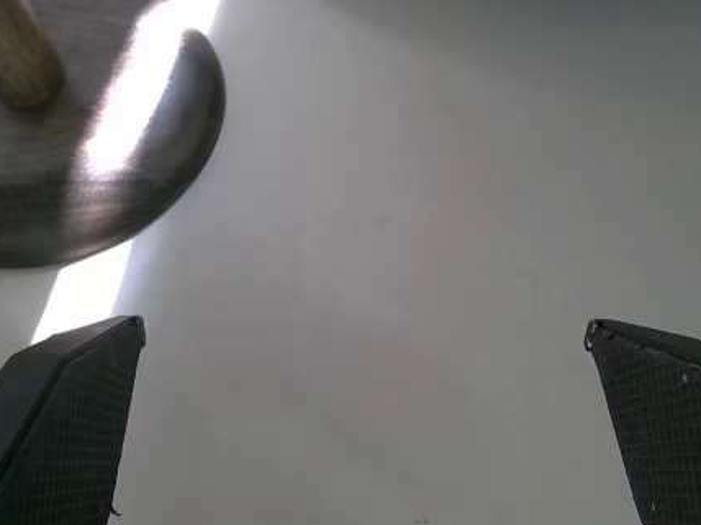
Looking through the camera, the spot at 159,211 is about 21.4 centimetres away.
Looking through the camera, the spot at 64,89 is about 23.4 centimetres away.
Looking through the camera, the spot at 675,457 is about 8.3 centimetres away.
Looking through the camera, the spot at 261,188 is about 21.9 centimetres away.
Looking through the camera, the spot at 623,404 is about 9.6 centimetres away.
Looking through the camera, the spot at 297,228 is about 20.9 centimetres away.
